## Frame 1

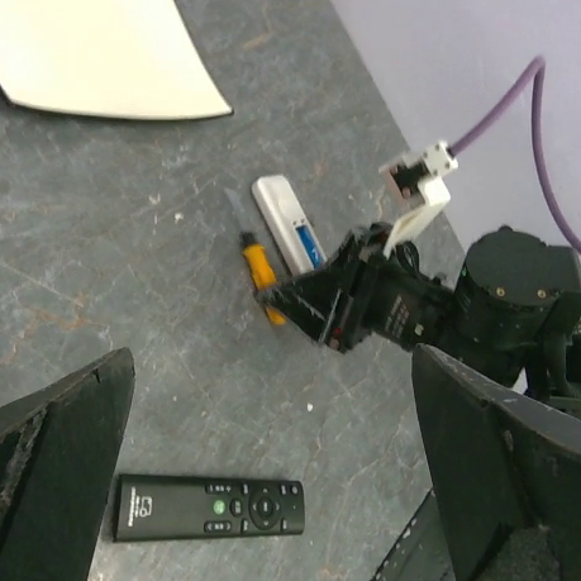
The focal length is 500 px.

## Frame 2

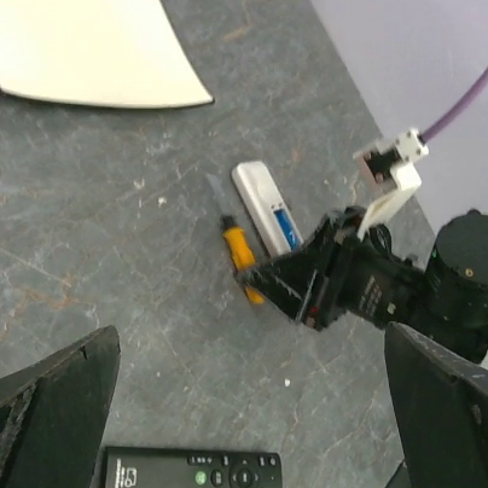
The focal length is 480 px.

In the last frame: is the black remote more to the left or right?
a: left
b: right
a
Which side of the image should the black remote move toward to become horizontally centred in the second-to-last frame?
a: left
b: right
b
